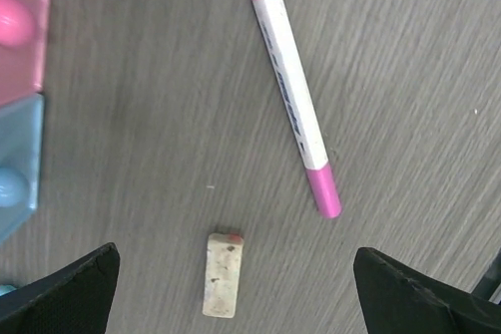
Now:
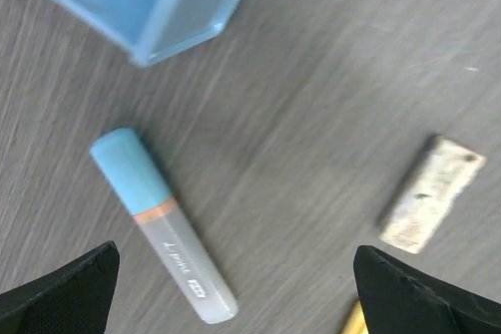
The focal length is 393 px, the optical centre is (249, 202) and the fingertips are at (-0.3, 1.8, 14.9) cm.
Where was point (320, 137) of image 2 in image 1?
[135, 253]
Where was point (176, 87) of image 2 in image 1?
[24, 248]
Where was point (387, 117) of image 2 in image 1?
[172, 230]
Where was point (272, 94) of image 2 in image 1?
[90, 234]
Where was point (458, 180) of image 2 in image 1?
[232, 264]
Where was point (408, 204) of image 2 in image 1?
[209, 287]
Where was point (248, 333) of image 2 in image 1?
out of view
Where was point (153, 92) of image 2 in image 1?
[11, 255]
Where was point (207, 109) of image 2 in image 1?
[51, 256]
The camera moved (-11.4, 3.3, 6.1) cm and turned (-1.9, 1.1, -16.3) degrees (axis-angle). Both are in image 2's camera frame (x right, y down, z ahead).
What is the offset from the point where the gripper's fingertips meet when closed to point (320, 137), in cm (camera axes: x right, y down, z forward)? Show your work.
Same point in image 1: (135, 253)
Lens distortion: small
With the camera's turn undone = (135, 253) rotated by (1.9, -1.1, 16.3) degrees = (119, 205)
Disparity in x = 119 - 320 = -201 px
Pixels from centre = 119 - 249 = -130 px
Depth = (focal length * move right - pixels from centre * move ahead) / disparity = (393 * (-11.4) - (-130) * 6.1) / (-201) = (-4480.2 - (-793)) / (-201) = -3687.2 / (-201) = 18.3 cm
Right of the camera = (x - centre x) * depth / focal length = (320 - 249) * 18.3 / 393 = 3.3 cm
Down from the camera = (y - centre y) * depth / focal length = (137 - 202) * 18.3 / 393 = -3.0 cm
From the fingertips = (right, down, depth) - fingertips = (3.3, -3.0, 18.3) - (-0.3, 1.8, 14.9) = (3.6, -4.8, 3.4) cm
Would the fingertips close on that exact spot? no
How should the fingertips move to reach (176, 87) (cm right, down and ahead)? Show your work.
Same point in image 1: (24, 248)
Lens distortion: small
With the camera's turn undone = (24, 248) rotated by (1.9, -1.1, 16.3) degrees = (12, 169)
Disparity in x = 12 - 176 = -164 px
Pixels from centre = 12 - 249 = -237 px
Depth = (focal length * move right - pixels from centre * move ahead) / disparity = (393 * (-11.4) - (-237) * 6.1) / (-164) = (-4480.2 - (-1445.7)) / (-164) = -3034.5 / (-164) = 18.5 cm
Right of the camera = (x - centre x) * depth / focal length = (176 - 249) * 18.5 / 393 = -3.4 cm
Down from the camera = (y - centre y) * depth / focal length = (87 - 202) * 18.5 / 393 = -5.4 cm
From the fingertips = (right, down, depth) - fingertips = (-3.4, -5.4, 18.5) - (-0.3, 1.8, 14.9) = (-3.1, -7.2, 3.6) cm
Would the fingertips close on that exact spot? no
